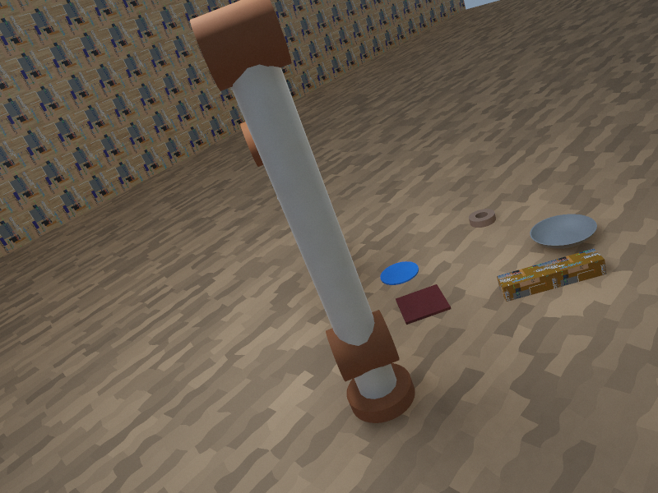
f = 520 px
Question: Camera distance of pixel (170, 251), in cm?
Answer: 201.2 centimetres

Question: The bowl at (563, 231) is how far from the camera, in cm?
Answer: 119.5 centimetres

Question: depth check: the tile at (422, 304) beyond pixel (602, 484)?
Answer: yes

